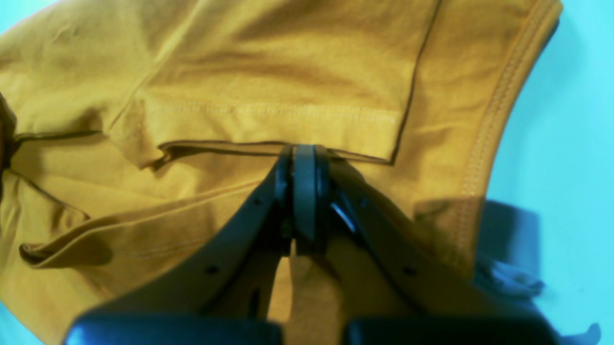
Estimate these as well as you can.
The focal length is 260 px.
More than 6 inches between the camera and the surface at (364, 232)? No
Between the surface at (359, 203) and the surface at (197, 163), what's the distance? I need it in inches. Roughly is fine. 4 inches
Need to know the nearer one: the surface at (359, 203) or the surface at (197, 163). The surface at (359, 203)
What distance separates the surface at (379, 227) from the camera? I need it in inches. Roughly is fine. 3 inches
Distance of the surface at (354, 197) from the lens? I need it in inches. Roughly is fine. 3 inches
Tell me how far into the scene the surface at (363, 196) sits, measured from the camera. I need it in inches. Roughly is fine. 3 inches
